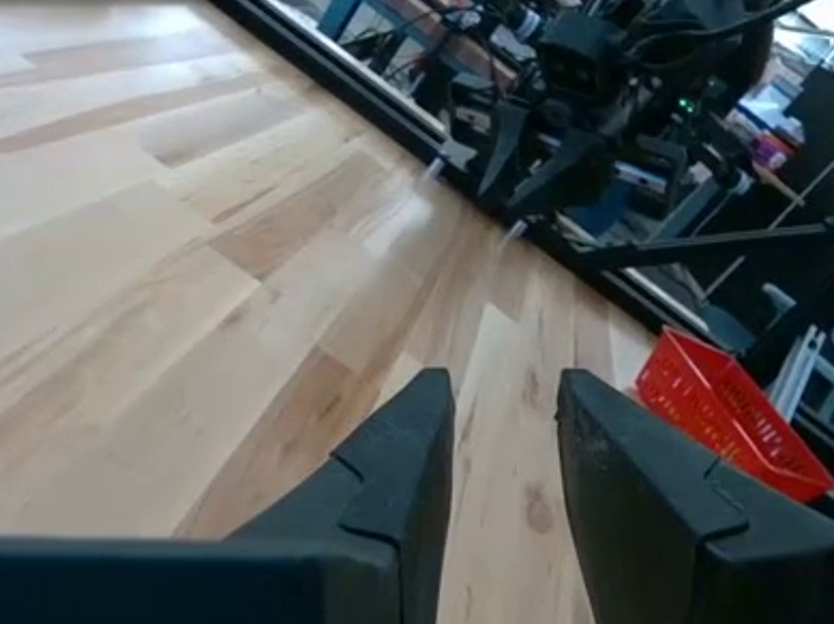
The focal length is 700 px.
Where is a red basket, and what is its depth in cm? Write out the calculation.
Position in the image: (697, 389)
Edges: (652, 356), (833, 480)
Apparent size = √((833 − 652)² + (480 − 356)²) = 219 px
True size ≈ 17.0 cm
Depth = focal length × true size ÷ apparent size = 700 × 17.0 ÷ 219 = 54.3 cm
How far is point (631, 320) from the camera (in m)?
0.75
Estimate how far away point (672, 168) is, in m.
0.47
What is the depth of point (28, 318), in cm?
27.4
